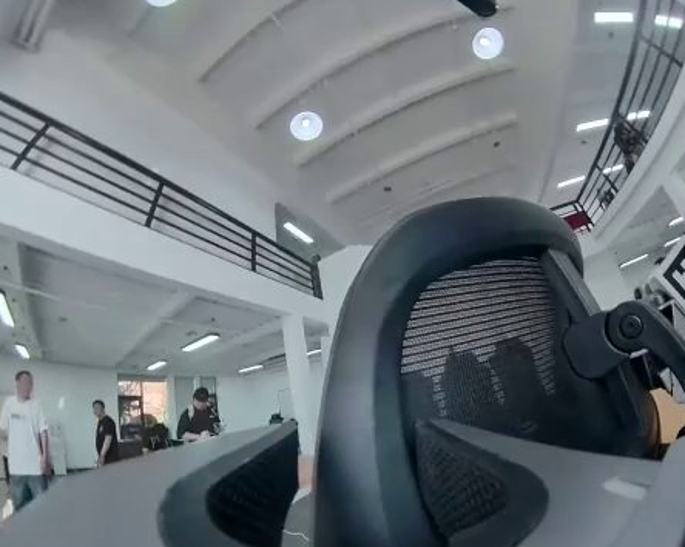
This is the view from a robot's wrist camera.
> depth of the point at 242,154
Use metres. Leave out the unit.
3.89
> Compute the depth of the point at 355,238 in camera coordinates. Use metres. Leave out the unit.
7.58
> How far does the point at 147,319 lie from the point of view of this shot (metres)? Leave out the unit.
2.88
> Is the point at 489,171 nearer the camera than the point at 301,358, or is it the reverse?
point at 301,358
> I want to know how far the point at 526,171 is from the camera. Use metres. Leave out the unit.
6.00
